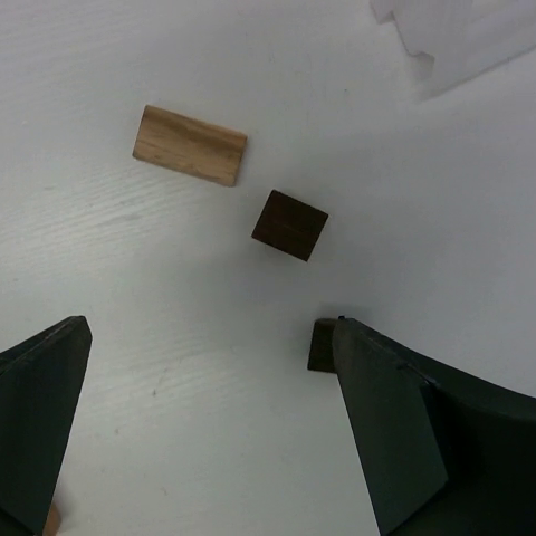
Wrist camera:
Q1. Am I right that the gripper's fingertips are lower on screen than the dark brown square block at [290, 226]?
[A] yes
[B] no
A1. A

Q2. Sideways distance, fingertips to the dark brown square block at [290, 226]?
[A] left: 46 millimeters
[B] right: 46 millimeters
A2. B

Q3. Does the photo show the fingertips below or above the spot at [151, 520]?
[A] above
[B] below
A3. A

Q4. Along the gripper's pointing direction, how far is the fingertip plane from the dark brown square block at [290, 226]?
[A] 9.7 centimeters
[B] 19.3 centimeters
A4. A

